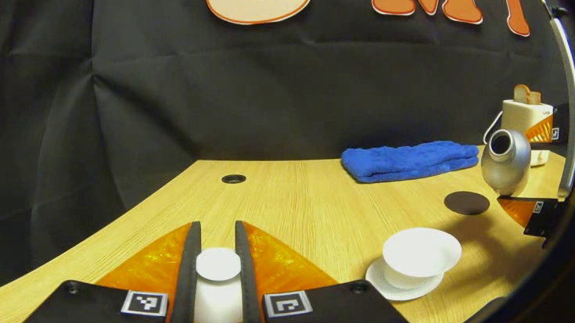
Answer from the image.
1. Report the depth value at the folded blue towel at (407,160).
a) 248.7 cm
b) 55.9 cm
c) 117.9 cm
b
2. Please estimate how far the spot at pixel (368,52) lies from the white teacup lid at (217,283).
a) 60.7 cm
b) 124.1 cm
a
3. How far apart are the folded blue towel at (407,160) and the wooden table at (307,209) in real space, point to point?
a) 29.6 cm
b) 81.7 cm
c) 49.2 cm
a
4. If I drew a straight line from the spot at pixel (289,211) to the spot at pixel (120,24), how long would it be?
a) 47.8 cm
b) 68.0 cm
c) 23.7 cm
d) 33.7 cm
b
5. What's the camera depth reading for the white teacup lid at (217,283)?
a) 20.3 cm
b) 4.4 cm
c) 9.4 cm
c
